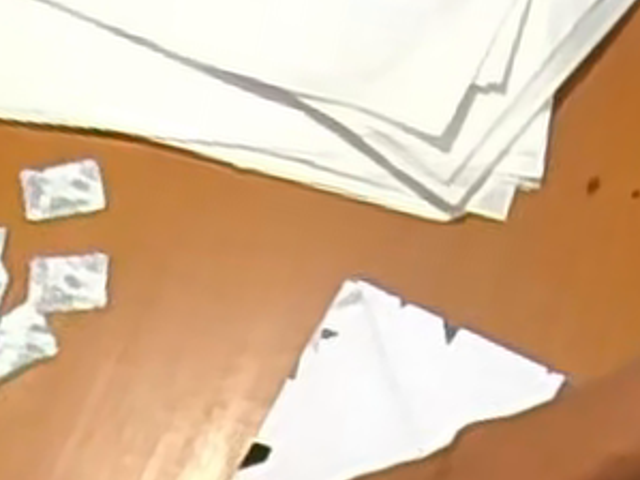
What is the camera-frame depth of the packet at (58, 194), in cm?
79.3
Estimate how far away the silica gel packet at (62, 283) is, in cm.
77.4
